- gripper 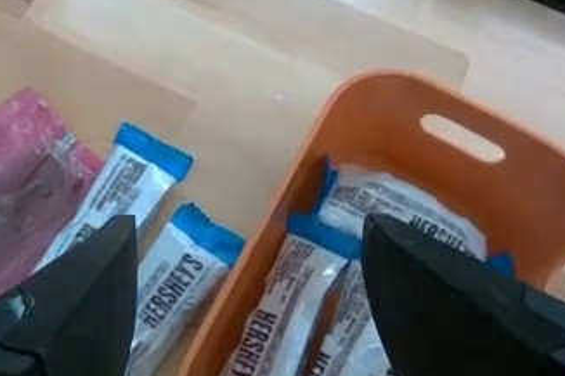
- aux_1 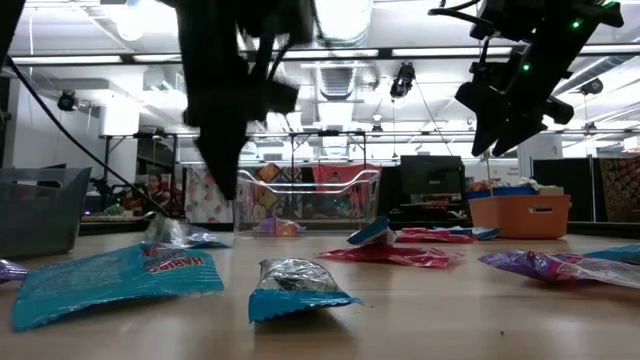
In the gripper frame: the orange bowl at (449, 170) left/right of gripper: Right
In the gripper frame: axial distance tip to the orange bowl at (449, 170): 4.5 inches
